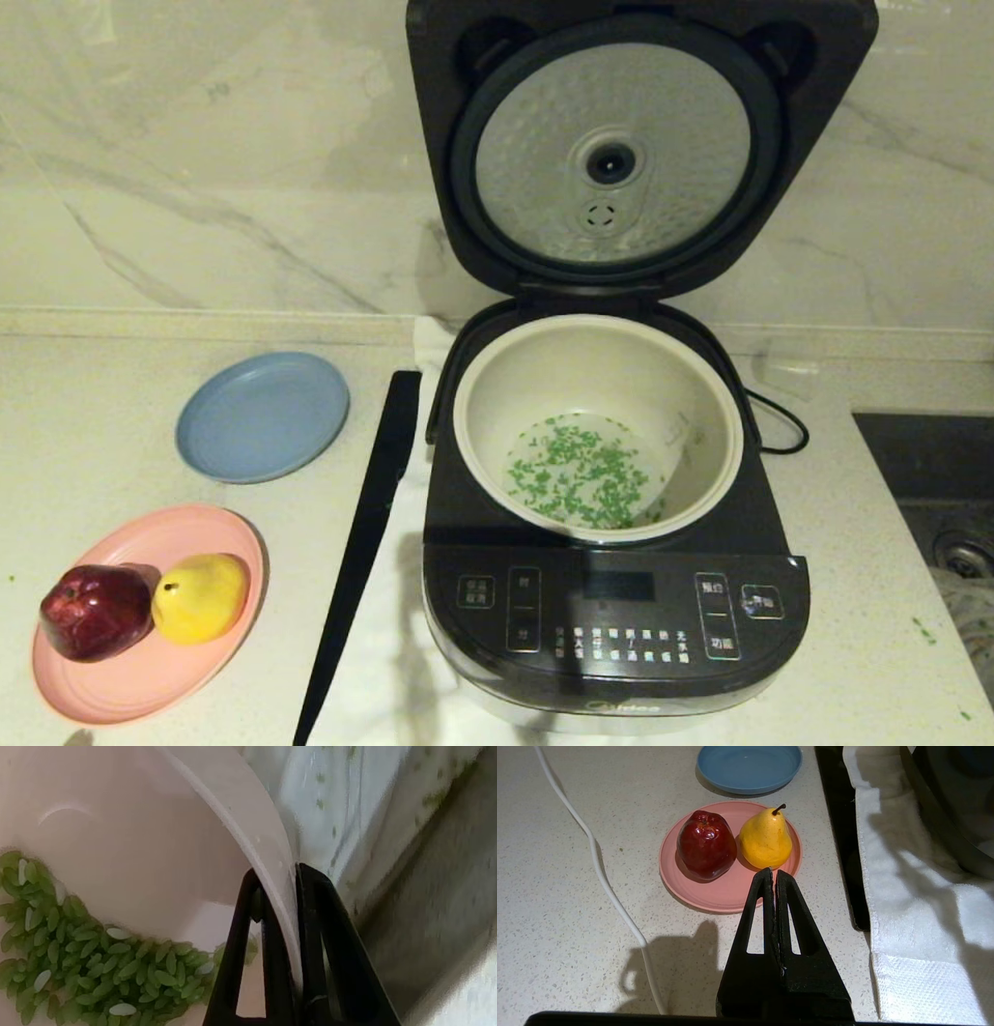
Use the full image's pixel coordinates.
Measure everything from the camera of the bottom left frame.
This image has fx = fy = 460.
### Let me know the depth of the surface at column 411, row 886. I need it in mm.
roughly 410mm

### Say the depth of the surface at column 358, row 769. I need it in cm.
roughly 38.5cm

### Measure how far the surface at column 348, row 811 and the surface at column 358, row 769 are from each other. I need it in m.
roughly 0.036m

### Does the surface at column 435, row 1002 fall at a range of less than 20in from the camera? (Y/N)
Y

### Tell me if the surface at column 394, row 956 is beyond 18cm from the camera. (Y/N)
Y

